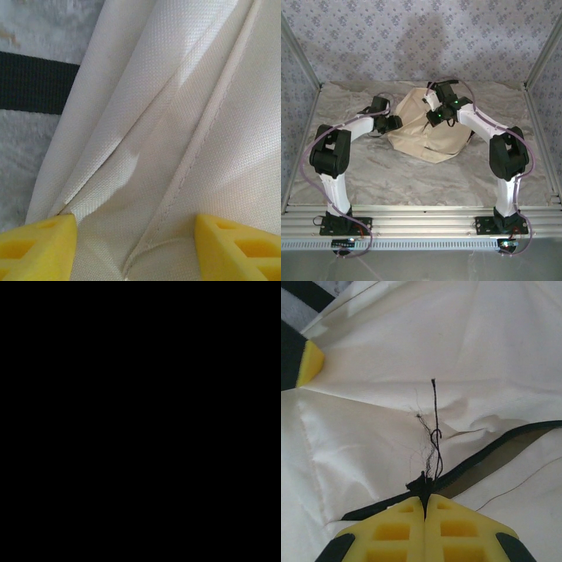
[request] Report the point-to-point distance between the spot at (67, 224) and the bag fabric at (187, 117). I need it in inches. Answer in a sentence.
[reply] The vector from the spot at (67, 224) to the bag fabric at (187, 117) has a length of 2.5 in.
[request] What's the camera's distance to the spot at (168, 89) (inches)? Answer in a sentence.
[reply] In this image, the depth of the spot at (168, 89) is roughly 3.6 in.
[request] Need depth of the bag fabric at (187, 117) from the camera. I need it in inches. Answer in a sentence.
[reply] In camera coordinates, the bag fabric at (187, 117) has a depth of 3.8 in.
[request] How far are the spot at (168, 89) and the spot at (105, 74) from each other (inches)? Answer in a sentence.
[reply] Taking depth into account, the spot at (168, 89) and the spot at (105, 74) are 1.1 in apart.
